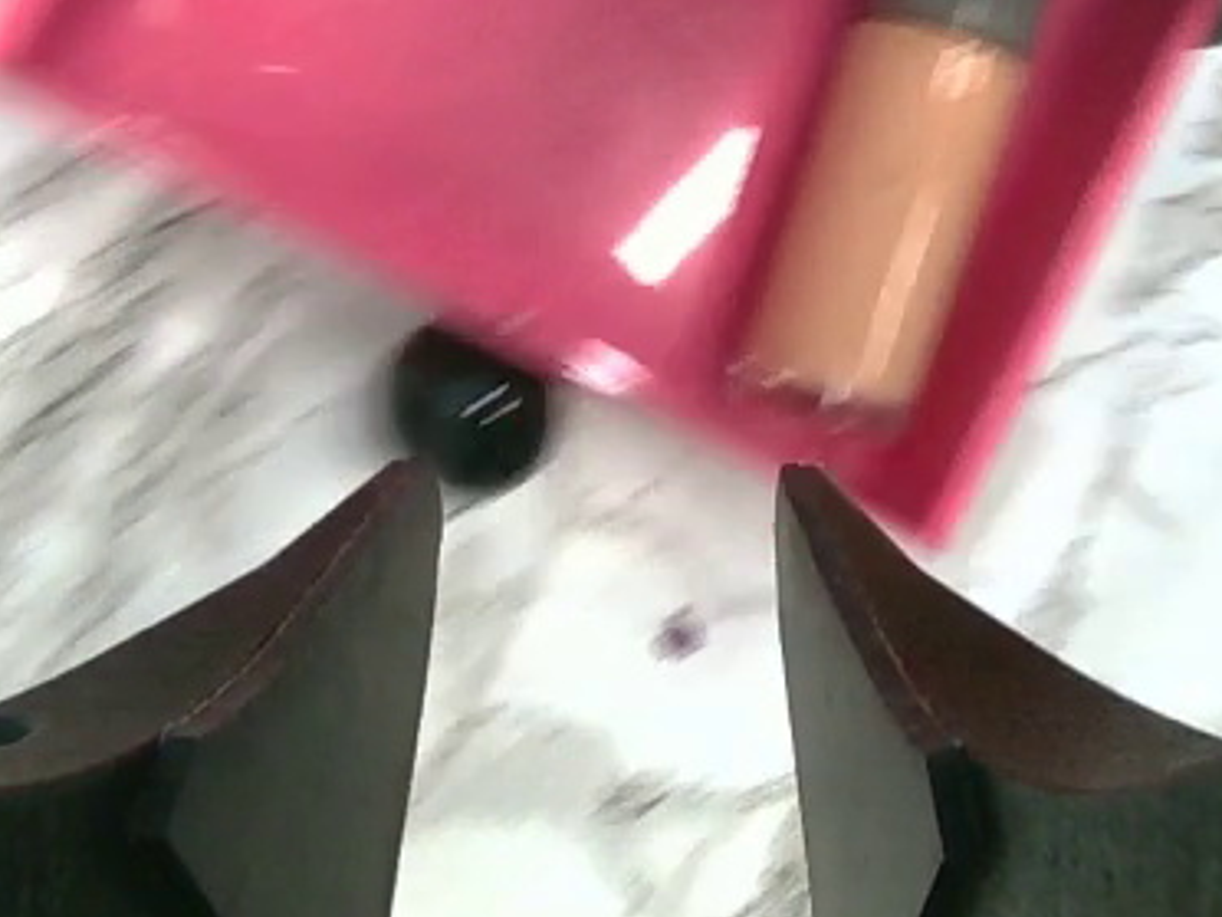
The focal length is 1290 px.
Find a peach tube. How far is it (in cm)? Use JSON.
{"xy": [911, 133], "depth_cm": 21.3}
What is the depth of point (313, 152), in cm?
22.1
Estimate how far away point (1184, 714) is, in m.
0.303
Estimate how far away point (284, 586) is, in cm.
10.4
